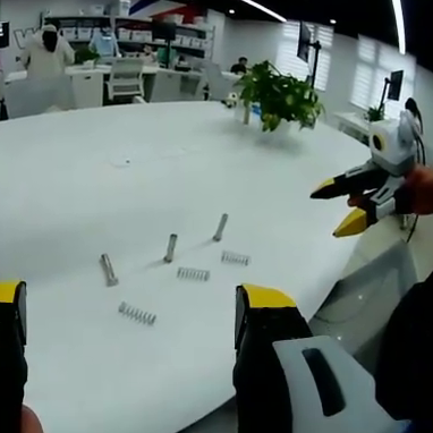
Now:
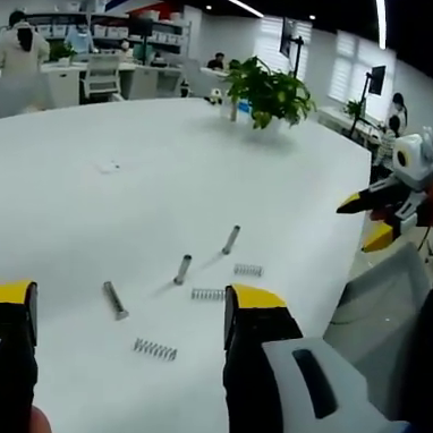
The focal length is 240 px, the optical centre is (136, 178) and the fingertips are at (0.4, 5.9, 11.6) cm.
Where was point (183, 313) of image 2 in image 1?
[168, 287]
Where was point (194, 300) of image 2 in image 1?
[179, 277]
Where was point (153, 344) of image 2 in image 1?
[136, 309]
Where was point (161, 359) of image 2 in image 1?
[141, 323]
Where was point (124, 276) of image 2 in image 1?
[119, 251]
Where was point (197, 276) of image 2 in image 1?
[184, 256]
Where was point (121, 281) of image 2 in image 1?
[116, 255]
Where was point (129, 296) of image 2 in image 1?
[122, 267]
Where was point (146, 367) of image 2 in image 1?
[127, 330]
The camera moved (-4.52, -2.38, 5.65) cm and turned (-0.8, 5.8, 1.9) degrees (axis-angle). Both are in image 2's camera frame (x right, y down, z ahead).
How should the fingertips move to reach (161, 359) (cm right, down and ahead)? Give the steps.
In image 1: (141, 323)
Lens distortion: too large to triangulate
Depth by eye ≈ 22.7 cm
Right of the camera ≈ 3.1 cm
Down from the camera ≈ 21.9 cm
Offset = (right, down, depth) - fingertips = (3.1, 21.9, 22.7) - (0.4, 5.9, 11.6) = (2.7, 16.0, 11.1) cm
Is that point where the fingertips would close? no
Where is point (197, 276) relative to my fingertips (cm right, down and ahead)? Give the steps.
In image 1: (184, 256)
Lens distortion: large, but it mostly cancels out here
Without the rotation = (184, 256) rotated by (0.8, -5.8, -1.9) degrees = (161, 250)
Parallax in x = 161 - 197 = -36 px
Pixels from centre = 161 - 136 = 25 px
Depth = (focal length × move right - pixels from centre × move ahead) / parallax = (240 × (-4.52) - 25 × 5.65) / (-36) = (-1084.8 - 141.25) / (-36) = -1226.05 / (-36) = 34.1 cm
Right of the camera ≈ 9.6 cm
Down from the camera ≈ 15.2 cm
Offset = (right, down, depth) - fingertips = (9.6, 15.2, 34.1) - (0.4, 5.9, 11.6) = (9.2, 9.3, 22.5) cm
Is that point where the fingertips would close? no
